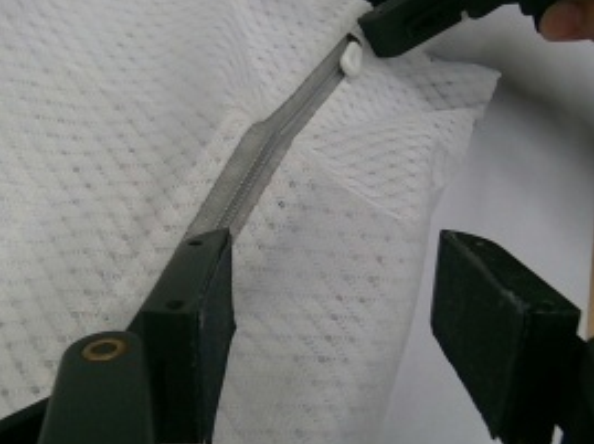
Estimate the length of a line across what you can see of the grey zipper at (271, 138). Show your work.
Real size ≈ 1.5 cm
Opposite edges: (253, 126), (287, 149)
Size in the image = √((287 − 253)² + (149 − 126)²) = 41 px
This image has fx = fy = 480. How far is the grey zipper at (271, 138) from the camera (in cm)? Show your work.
Depth = focal length × real size / size in the image = 480 × 1.5 / 41 = 17.6 cm
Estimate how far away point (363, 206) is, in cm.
18.0
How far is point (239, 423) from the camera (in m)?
0.134
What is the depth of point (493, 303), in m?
0.079
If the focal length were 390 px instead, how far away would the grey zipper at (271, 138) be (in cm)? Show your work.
Depth = focal length × real size / size in the image = 390 × 1.5 / 41 = 14.3 cm
